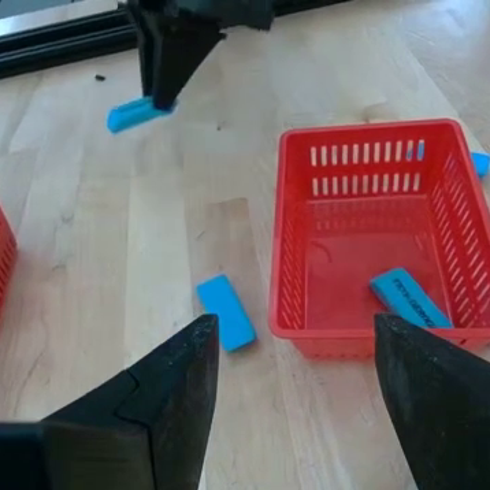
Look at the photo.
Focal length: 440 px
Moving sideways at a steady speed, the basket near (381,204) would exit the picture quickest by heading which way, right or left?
right

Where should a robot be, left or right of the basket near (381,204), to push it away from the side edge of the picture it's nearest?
right

